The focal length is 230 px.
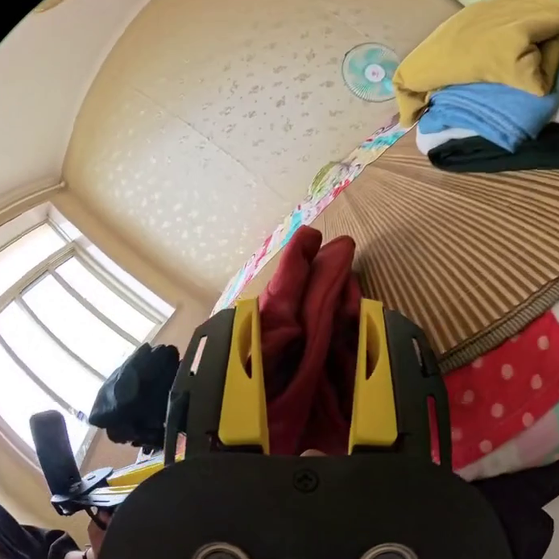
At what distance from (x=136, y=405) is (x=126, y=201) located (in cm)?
210.9

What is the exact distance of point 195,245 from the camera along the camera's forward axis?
2085 mm

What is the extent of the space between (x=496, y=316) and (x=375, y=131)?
5.723ft

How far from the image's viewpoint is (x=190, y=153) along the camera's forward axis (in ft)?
5.464

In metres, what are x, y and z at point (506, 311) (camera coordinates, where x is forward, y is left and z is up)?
(0.103, -0.153, -0.017)

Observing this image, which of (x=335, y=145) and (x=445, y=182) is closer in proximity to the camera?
(x=445, y=182)

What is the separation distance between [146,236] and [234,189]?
42.79 inches

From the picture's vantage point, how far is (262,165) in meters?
1.637

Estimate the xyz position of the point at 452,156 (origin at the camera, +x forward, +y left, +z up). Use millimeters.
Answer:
(270, -268, 210)

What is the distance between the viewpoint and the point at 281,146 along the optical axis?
5.059 ft

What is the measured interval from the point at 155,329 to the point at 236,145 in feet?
5.928

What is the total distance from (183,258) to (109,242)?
2.930ft

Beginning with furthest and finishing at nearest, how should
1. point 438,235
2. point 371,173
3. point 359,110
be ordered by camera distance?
1. point 359,110
2. point 371,173
3. point 438,235

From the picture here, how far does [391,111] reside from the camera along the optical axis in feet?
4.147

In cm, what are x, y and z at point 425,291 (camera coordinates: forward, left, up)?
(18.7, -13.9, -0.9)

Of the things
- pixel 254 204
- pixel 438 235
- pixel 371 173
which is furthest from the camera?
pixel 254 204

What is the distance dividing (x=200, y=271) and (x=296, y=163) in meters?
1.344

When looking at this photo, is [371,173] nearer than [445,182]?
No

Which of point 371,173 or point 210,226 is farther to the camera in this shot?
point 210,226

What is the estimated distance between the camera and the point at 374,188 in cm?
55.4

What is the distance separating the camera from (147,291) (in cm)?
207.9

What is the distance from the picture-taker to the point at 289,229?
1.334 meters

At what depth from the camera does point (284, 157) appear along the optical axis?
158.0 centimetres
